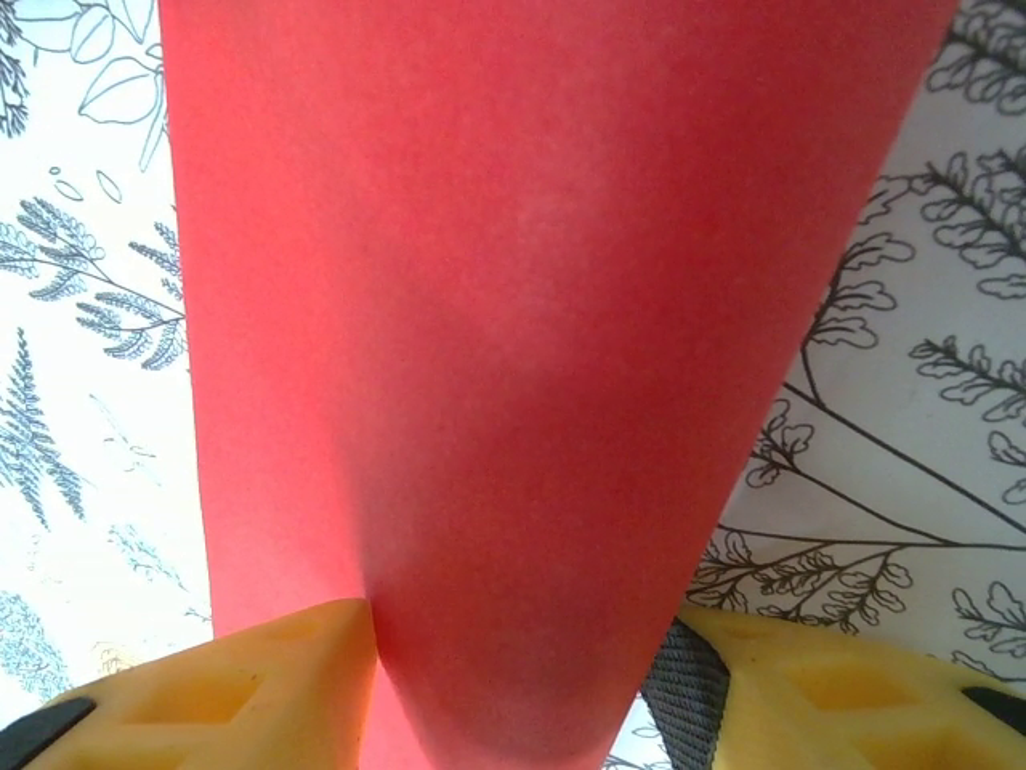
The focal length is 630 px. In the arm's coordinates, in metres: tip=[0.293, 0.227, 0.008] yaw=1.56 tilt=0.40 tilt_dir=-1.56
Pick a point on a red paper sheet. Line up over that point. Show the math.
Red paper sheet: pixel (510, 249)
Going straight down, the gripper lands at: (525, 623)
Offset right in the image ≈ 0.001 m
Offset up in the image ≈ 0.057 m
Image right, in the arm's axes = (cos(yaw), sin(yaw)) = (cos(1.56), sin(1.56)) = (0.011, 1.000)
Image up, in the arm's axes = (-sin(yaw), cos(yaw)) = (-1.000, 0.011)
Move = offset right × image right + offset up × image up = 0.001 × (0.011, 1.000) + 0.057 × (-1.000, 0.011) = (-0.057, 0.002) m
Goal = tip + move = (0.293, 0.227) + (-0.057, 0.002) = (0.236, 0.229) m
Distance to move = √((-0.057)² + 0.002²) = 0.057 m
Already lined up (within 0.02 m)? 0.057 ≥ 0.02, so no
